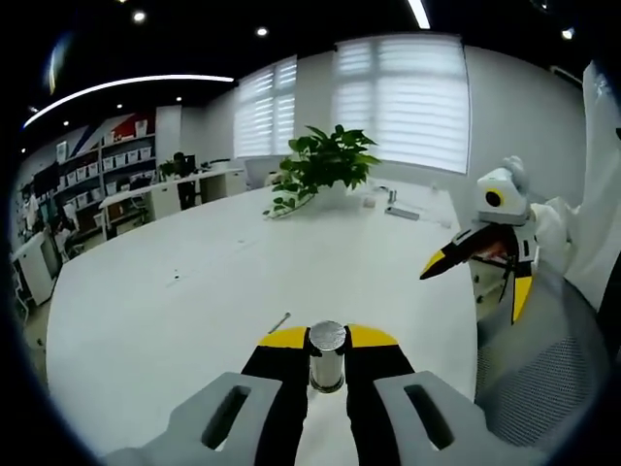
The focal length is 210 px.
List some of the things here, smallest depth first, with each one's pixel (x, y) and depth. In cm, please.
green potted plant: [324, 164]; 76.1 cm
white window blind: [408, 94]; 181.9 cm
white desk: [164, 194]; 204.3 cm
green potted plant: [168, 169]; 233.0 cm
white window blind: [264, 114]; 301.0 cm

